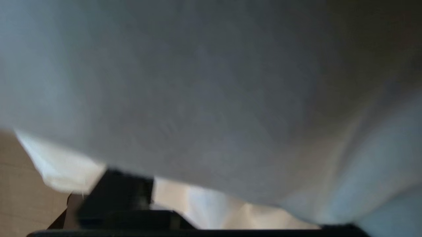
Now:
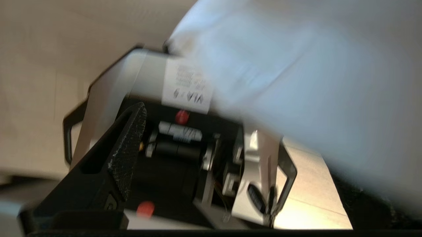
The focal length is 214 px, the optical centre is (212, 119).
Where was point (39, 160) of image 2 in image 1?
out of view
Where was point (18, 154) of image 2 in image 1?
out of view
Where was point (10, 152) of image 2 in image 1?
out of view
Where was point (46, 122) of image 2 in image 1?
[45, 221]
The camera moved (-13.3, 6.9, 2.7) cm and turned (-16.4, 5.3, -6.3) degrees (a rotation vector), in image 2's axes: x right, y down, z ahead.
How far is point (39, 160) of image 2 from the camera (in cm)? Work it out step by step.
Same point in image 1: out of view, so can't triangulate
Depth ≈ 88.4 cm
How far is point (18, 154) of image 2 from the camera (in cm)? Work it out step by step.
Same point in image 1: out of view, so can't triangulate
Depth ≈ 88.4 cm
